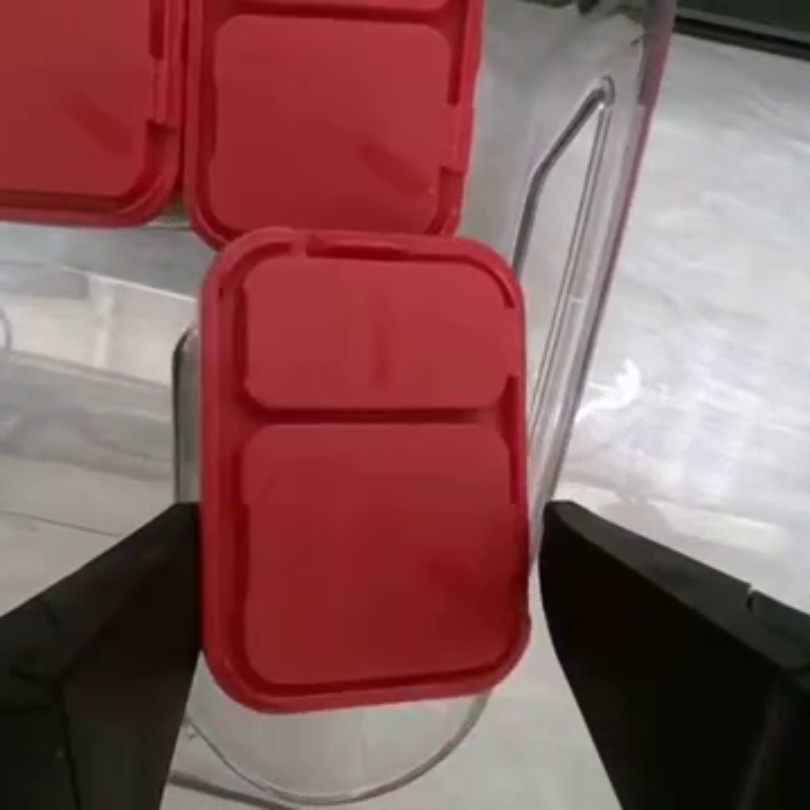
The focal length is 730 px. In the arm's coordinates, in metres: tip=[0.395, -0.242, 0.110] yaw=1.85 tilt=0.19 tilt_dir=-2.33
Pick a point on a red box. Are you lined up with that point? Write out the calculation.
Red box: at (365, 462)
Going straight down, the gripper lands at: (375, 531)
Offset right in the picture ≈ -0.001 m
Offset up in the picture ≈ 0.013 m
Picture right, in the arm's axes = (cos(yaw), sin(yaw)) = (cos(1.85), sin(1.85)) = (-0.276, 0.961)
Picture up, in the arm's axes = (-sin(yaw), cos(yaw)) = (-0.961, -0.276)
Move = offset right × picture right + offset up × picture up = -0.001 × (-0.276, 0.961) + 0.013 × (-0.961, -0.276) = (-0.012, -0.005) m
Target = tip + move = (0.395, -0.242) + (-0.012, -0.005) = (0.383, -0.247) m
Length of the move = √((-0.012)² + (-0.005)²) = 0.013 m
Lined up (within 0.02 m)? 0.013 < 0.02, so yes
